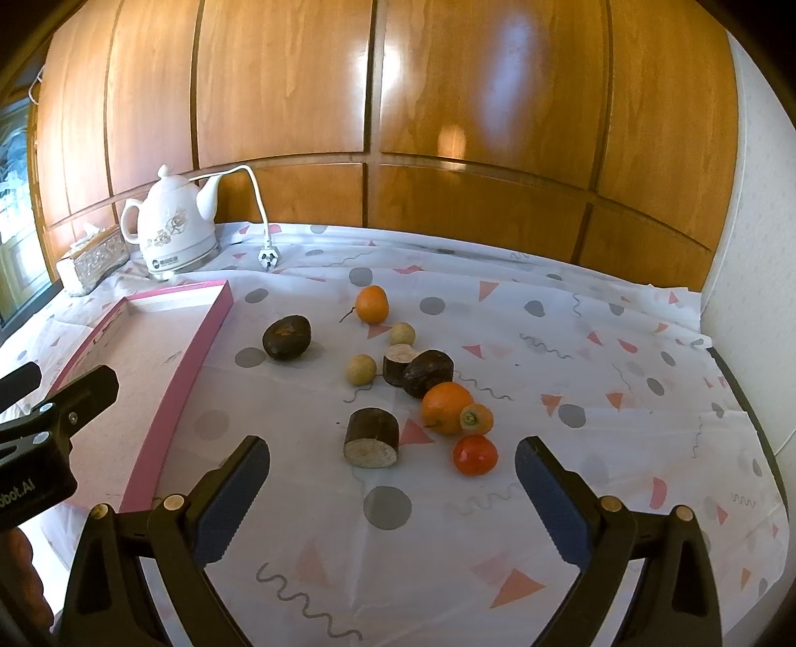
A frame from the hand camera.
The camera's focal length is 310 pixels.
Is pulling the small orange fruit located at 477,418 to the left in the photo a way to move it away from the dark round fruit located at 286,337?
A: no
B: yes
A
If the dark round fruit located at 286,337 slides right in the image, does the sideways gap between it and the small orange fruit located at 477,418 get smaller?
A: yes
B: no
A
